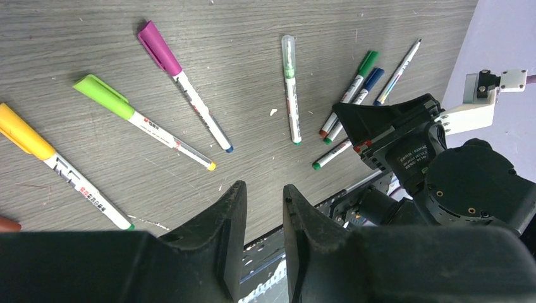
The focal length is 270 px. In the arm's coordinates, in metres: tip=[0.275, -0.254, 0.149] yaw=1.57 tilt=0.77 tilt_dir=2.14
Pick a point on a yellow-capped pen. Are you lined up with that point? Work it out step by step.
Yellow-capped pen: at (16, 129)
Spot straight below the gripper: (169, 118)
Offset right in the picture ≈ -0.100 m
Offset up in the picture ≈ 0.019 m (as if seen from straight overhead; perspective puts the point's pixel below the landing spot)
Picture right, in the arm's axes = (cos(yaw), sin(yaw)) = (cos(1.57), sin(1.57)) = (0.001, 1.000)
Picture up, in the arm's axes = (-sin(yaw), cos(yaw)) = (-1.000, 0.001)
Move = offset right × picture right + offset up × picture up = -0.100 × (0.001, 1.000) + 0.019 × (-1.000, 0.001) = (-0.019, -0.100) m
New position = tip + move = (0.275, -0.254) + (-0.019, -0.100) = (0.256, -0.354) m
Distance to move = √((-0.019)² + (-0.100)²) = 0.102 m
Lined up (within 0.02 m)? 0.102 ≥ 0.02, so no
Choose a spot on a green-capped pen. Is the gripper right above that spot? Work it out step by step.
Green-capped pen: at (90, 85)
Spot straight below the gripper: (169, 118)
Offset right in the picture ≈ -0.053 m
Offset up in the picture ≈ 0.040 m
Picture right, in the arm's axes = (cos(yaw), sin(yaw)) = (cos(1.57), sin(1.57)) = (0.001, 1.000)
Picture up, in the arm's axes = (-sin(yaw), cos(yaw)) = (-1.000, 0.001)
Move = offset right × picture right + offset up × picture up = -0.053 × (0.001, 1.000) + 0.040 × (-1.000, 0.001) = (-0.040, -0.053) m
New position = tip + move = (0.275, -0.254) + (-0.040, -0.053) = (0.235, -0.307) m
Distance to move = √((-0.040)² + (-0.053)²) = 0.066 m
Lined up (within 0.02 m)? 0.066 ≥ 0.02, so no
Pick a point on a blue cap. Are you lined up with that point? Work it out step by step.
Blue cap: at (377, 74)
Spot straight below the gripper: (169, 118)
Offset right in the picture ≈ 0.308 m
Offset up in the picture ≈ 0.002 m
Picture right, in the arm's axes = (cos(yaw), sin(yaw)) = (cos(1.57), sin(1.57)) = (0.001, 1.000)
Picture up, in the arm's axes = (-sin(yaw), cos(yaw)) = (-1.000, 0.001)
Move = offset right × picture right + offset up × picture up = 0.308 × (0.001, 1.000) + 0.002 × (-1.000, 0.001) = (-0.002, 0.308) m
New position = tip + move = (0.275, -0.254) + (-0.002, 0.308) = (0.273, 0.054) m
Distance to move = √((-0.002)² + 0.308²) = 0.308 m
Lined up (within 0.02 m)? 0.308 ≥ 0.02, so no
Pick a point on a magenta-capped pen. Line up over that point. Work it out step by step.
Magenta-capped pen: at (150, 37)
Spot straight below the gripper: (169, 118)
Offset right in the picture ≈ -0.008 m
Offset up in the picture ≈ 0.068 m
Picture right, in the arm's axes = (cos(yaw), sin(yaw)) = (cos(1.57), sin(1.57)) = (0.001, 1.000)
Picture up, in the arm's axes = (-sin(yaw), cos(yaw)) = (-1.000, 0.001)
Move = offset right × picture right + offset up × picture up = -0.008 × (0.001, 1.000) + 0.068 × (-1.000, 0.001) = (-0.068, -0.008) m
New position = tip + move = (0.275, -0.254) + (-0.068, -0.008) = (0.207, -0.262) m
Distance to move = √((-0.068)² + (-0.008)²) = 0.068 m
Lined up before the move (within 0.02 m)? 0.068 ≥ 0.02, so no
